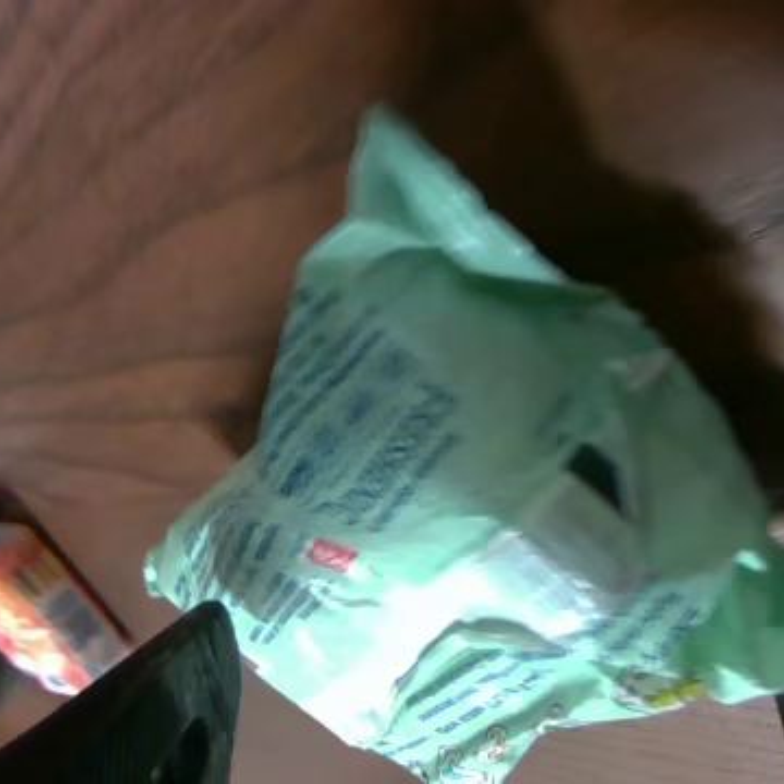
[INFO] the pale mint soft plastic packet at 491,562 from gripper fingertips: 0.04 metres
